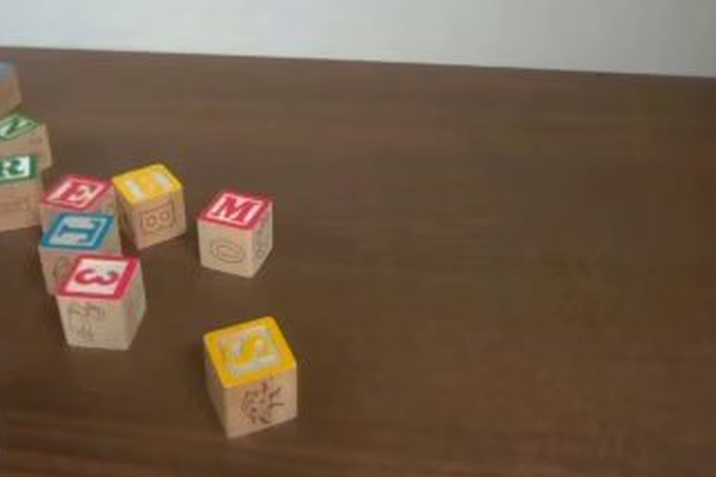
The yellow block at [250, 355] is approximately thirty millimetres in width.
